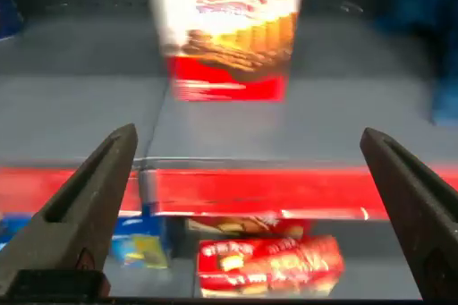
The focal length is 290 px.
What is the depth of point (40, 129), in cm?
25.8
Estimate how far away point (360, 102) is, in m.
0.292
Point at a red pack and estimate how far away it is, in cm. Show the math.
Location: (272, 260)
Edges: (197, 267), (343, 264)
Apparent size = √((343 - 197)² + (267 - 264)²) = 146 px
True size ≈ 24.0 cm
Distance = focal length × true size / apparent size = 290 × 24.0 / 146 = 47.7 cm
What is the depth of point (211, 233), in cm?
60.7
